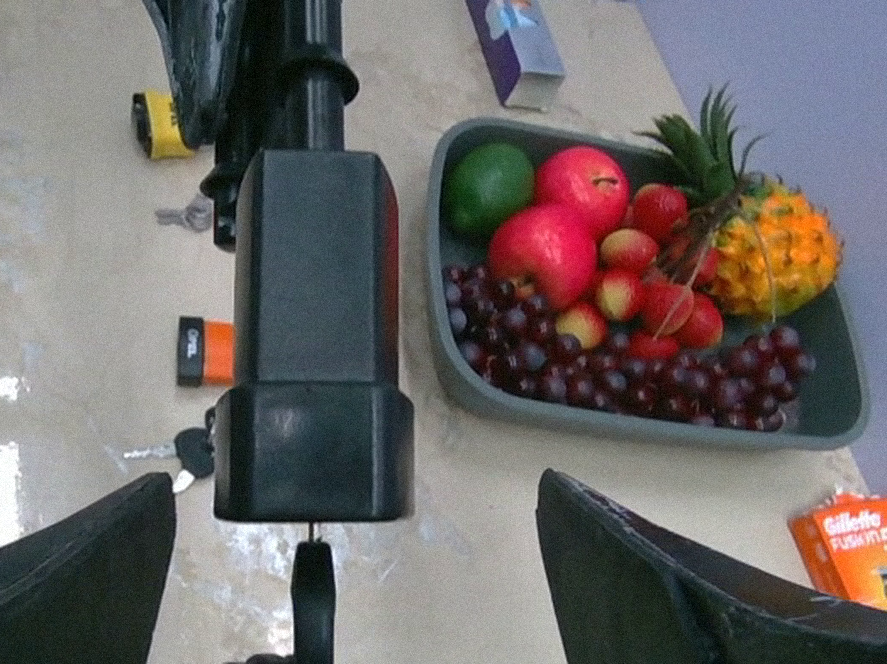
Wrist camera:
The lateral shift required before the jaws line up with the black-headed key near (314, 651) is 0.005m left.
